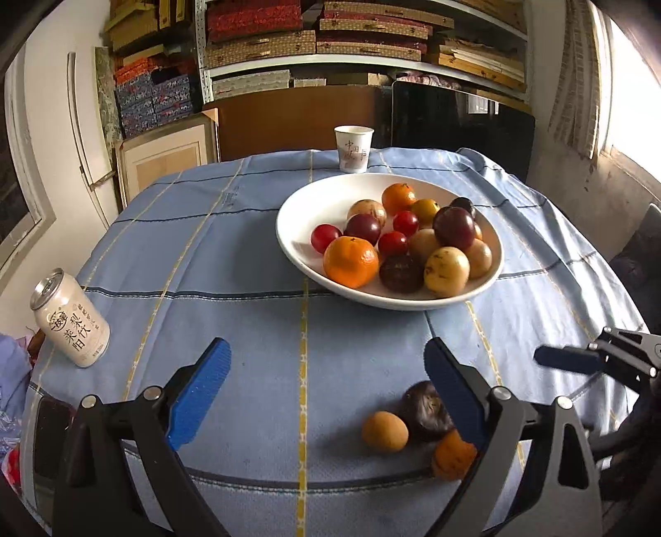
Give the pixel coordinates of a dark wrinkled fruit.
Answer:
[422,408]

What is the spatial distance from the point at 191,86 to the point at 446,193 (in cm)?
137.9

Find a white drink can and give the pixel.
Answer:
[70, 318]

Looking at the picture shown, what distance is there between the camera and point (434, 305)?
17.6cm

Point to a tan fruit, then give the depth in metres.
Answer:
[384, 431], 0.124 metres

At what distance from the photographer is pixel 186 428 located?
6.3cm

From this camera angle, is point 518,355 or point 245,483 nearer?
point 245,483

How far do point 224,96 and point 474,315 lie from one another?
4.515 feet

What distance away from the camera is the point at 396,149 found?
53.7 centimetres

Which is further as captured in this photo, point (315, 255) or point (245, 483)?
point (315, 255)

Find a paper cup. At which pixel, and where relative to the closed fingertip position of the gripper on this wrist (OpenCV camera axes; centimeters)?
[353,149], offset (4.8, -25.6, 28.8)

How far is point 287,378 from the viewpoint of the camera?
0.17 metres

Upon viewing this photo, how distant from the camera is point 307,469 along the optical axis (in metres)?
0.12

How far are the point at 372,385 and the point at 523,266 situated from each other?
0.25m

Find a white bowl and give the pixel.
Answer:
[288, 231]

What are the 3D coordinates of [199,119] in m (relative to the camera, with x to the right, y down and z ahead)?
(-0.620, -0.745, 0.962)

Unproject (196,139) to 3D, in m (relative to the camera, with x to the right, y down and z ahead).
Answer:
(-0.643, -0.651, 1.005)

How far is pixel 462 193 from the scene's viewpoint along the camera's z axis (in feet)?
1.32

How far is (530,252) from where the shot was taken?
10.96 inches

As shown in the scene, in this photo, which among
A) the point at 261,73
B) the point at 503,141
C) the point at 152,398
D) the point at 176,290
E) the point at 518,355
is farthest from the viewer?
the point at 503,141

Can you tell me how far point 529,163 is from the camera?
1.10 metres

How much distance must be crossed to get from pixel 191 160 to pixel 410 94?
1109 millimetres
